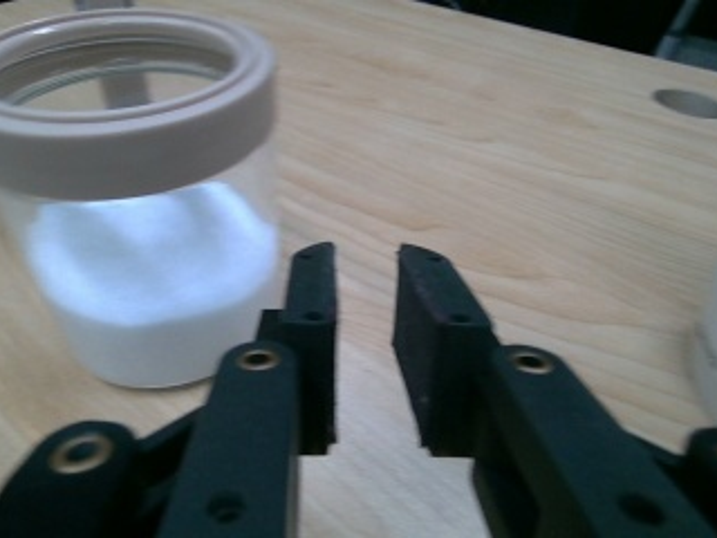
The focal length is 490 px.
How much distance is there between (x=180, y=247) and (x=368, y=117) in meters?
0.212

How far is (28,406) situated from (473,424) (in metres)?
0.139

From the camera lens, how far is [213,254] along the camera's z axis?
12.9cm

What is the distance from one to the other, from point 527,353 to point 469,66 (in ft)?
1.180

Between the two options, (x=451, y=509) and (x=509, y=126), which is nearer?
(x=451, y=509)

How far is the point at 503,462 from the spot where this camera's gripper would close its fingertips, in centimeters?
5.1

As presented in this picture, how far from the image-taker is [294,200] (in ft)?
0.774

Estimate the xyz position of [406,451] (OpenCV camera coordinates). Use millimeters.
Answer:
(14, 55, 147)

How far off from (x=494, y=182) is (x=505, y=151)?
3.8cm

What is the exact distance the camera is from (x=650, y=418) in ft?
0.538

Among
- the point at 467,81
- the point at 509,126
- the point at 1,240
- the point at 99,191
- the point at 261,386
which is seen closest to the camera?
the point at 261,386

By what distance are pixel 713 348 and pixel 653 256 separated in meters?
0.074

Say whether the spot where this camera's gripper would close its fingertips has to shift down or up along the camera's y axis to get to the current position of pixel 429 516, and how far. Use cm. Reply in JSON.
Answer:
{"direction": "down", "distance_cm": 6.1}

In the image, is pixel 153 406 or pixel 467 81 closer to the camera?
pixel 153 406

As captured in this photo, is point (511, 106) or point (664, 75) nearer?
point (511, 106)

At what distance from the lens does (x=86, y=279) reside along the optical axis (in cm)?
12.1

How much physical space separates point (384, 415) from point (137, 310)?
3.19 inches

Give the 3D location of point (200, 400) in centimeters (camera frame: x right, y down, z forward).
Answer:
(-5.1, 4.2, 15.3)

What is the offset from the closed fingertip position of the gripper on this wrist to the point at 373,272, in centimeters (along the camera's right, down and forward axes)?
(0.4, -0.5, 9.0)

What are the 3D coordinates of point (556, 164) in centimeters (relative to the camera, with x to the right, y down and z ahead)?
(11.1, -5.9, 28.2)

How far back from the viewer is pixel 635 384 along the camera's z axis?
0.569ft

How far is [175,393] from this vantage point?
0.153 meters

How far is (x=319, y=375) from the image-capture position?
76 millimetres

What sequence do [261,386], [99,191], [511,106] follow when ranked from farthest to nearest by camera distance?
[511,106]
[99,191]
[261,386]

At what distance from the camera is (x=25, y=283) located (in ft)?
0.597

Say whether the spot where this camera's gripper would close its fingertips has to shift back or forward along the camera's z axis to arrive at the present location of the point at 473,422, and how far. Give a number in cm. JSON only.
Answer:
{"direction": "back", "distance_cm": 3.4}

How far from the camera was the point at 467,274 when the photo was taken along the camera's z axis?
8.16 inches
